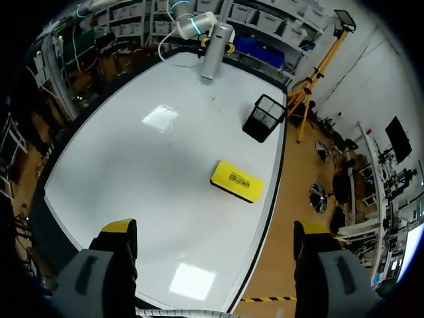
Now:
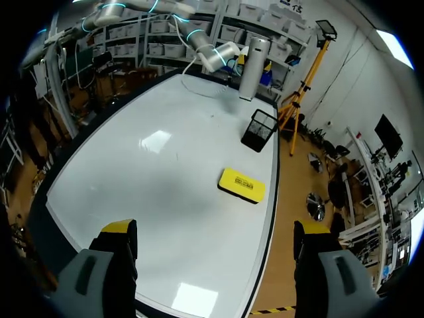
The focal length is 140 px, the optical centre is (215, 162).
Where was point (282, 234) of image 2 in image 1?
[281, 223]
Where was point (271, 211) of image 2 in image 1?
[268, 210]
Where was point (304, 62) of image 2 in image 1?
[319, 49]
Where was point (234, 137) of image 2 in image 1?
[235, 123]
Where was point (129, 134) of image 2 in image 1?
[122, 120]
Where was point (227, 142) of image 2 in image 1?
[227, 130]
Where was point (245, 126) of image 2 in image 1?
[248, 113]
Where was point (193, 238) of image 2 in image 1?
[180, 235]
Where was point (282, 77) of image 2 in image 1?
[295, 61]
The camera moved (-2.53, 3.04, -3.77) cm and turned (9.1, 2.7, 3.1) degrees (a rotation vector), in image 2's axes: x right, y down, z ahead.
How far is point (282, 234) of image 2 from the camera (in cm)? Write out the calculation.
In image 1: (281, 223)
Lens distortion: too large to triangulate
Depth ≈ 104.7 cm
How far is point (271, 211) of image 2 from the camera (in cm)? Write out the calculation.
In image 1: (268, 210)
Lens distortion: too large to triangulate
Depth ≈ 31.5 cm
